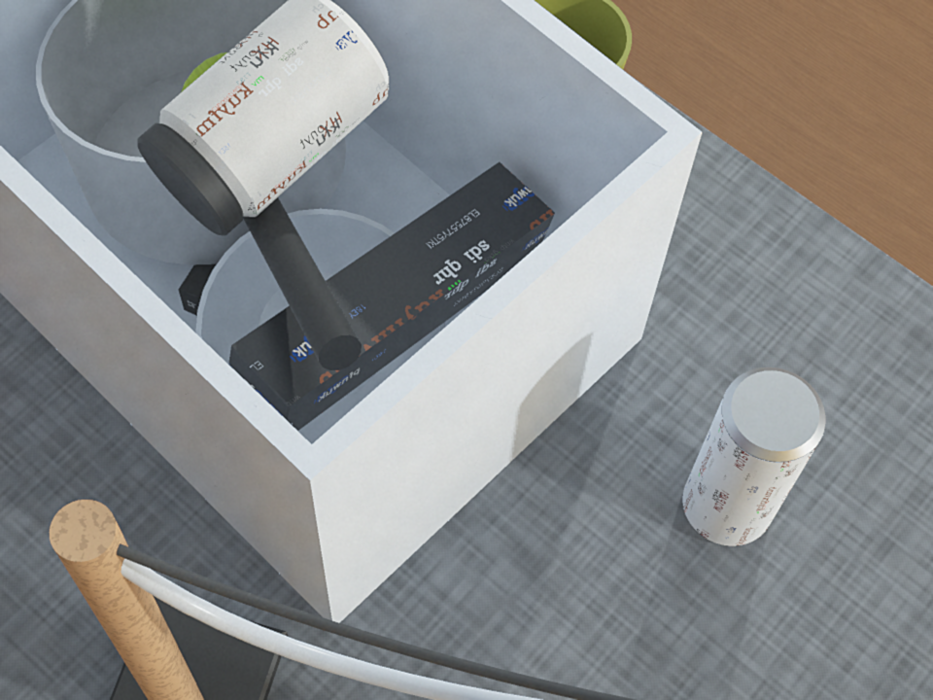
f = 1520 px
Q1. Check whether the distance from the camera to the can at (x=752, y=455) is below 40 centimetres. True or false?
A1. False

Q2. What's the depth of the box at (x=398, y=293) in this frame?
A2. Approximately 80.5 centimetres

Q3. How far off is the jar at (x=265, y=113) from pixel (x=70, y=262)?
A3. Approximately 12.0 centimetres

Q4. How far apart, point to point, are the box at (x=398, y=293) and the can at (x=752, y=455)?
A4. Approximately 20.2 centimetres

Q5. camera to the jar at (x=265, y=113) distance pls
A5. Approximately 74.9 centimetres

